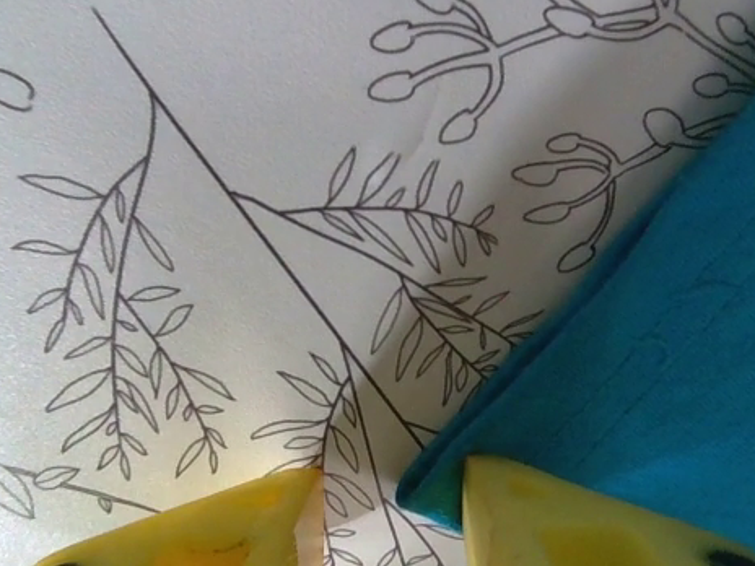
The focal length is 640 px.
What planar nudge makes the fingers point straight at the blue cloth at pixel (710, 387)?

Right by 4.5 centimeters and up by 1.6 centimeters

Guess how far the blue cloth is from the lens.

Approximately 9.0 centimeters

